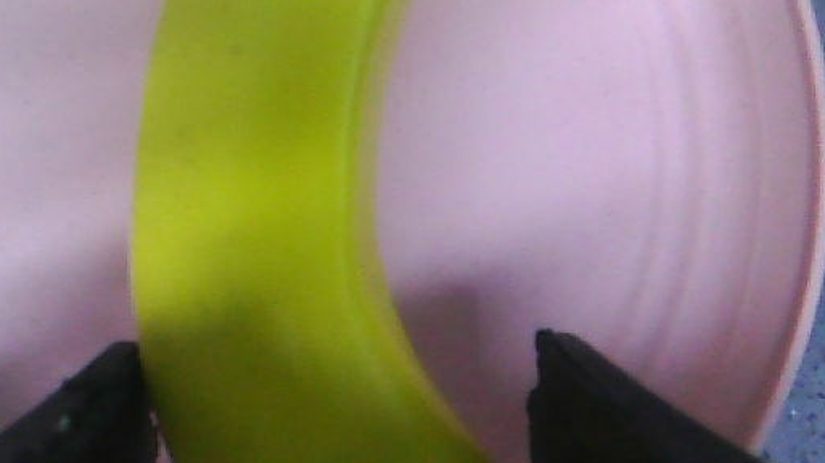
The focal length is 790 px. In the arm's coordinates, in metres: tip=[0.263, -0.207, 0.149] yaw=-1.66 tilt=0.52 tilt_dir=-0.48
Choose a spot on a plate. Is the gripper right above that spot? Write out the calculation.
Plate: at (607, 126)
Where the gripper would land: (339, 432)
Offset right in the image ≈ 0.060 m
Offset up in the image ≈ 0.057 m
Image right, in the arm's axes = (cos(yaw), sin(yaw)) = (cos(-1.66), sin(-1.66)) = (-0.089, -0.996)
Image up, in the arm's axes = (-sin(yaw), cos(yaw)) = (0.996, -0.089)
Move = offset right * image right + offset up * image up = 0.060 * (-0.089, -0.996) + 0.057 * (0.996, -0.089) = (0.051, -0.065) m
Goal = tip + move = (0.263, -0.207) + (0.051, -0.065) = (0.314, -0.272) m
Distance to move = sqrt(0.051^2 + (-0.065)^2) = 0.083 m
Lined up (within 0.02 m)? 0.083 >= 0.02, so no
